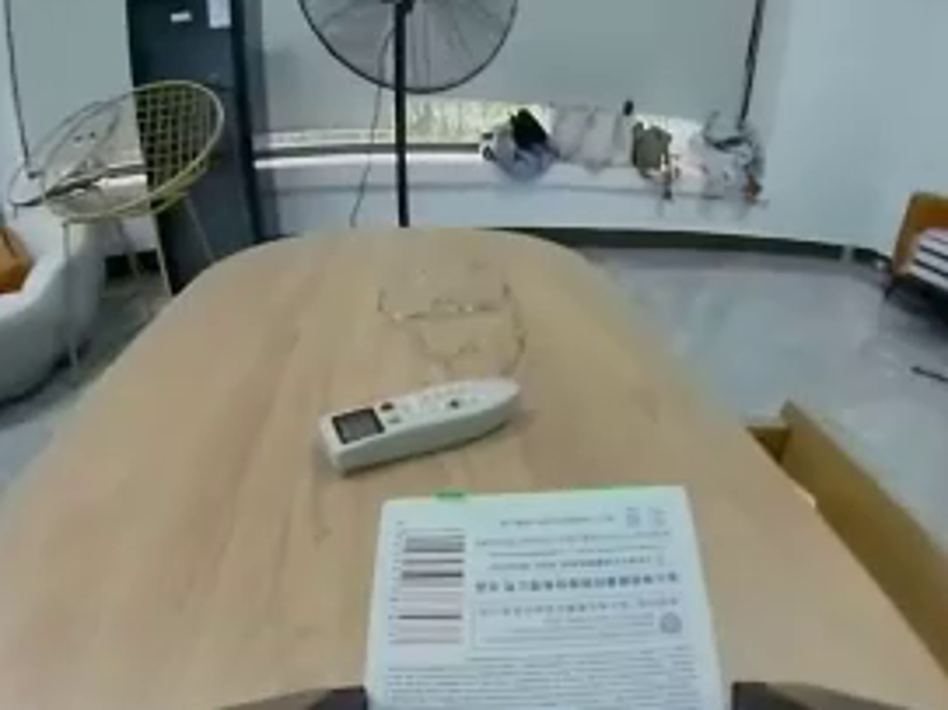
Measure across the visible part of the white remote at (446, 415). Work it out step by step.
Physical size ≈ 12.5 cm
Endpoints: (322, 449), (518, 396)
Size in pixels = √((518 − 322)² + (449 − 396)²) = 203 px
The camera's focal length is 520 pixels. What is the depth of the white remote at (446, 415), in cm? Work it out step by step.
Depth = focal length × physical size ÷ size in pixels = 520 × 12.5 ÷ 203 = 32.0 cm
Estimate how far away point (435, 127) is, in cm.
214.5
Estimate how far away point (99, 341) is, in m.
1.364
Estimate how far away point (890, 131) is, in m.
2.346
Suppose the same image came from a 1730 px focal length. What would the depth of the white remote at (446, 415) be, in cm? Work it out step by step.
Depth = focal length × physical size ÷ size in pixels = 1730 × 12.5 ÷ 203 = 106.5 cm
